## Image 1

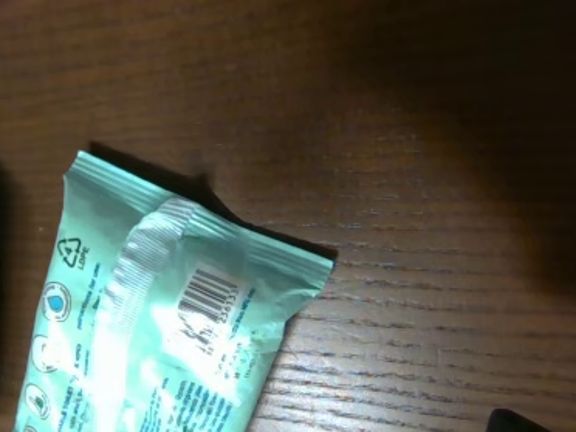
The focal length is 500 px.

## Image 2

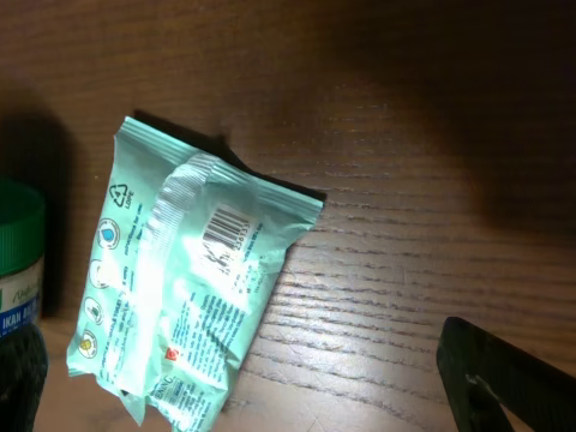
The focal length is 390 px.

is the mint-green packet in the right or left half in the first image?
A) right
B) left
B
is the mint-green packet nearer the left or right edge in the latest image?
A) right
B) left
B
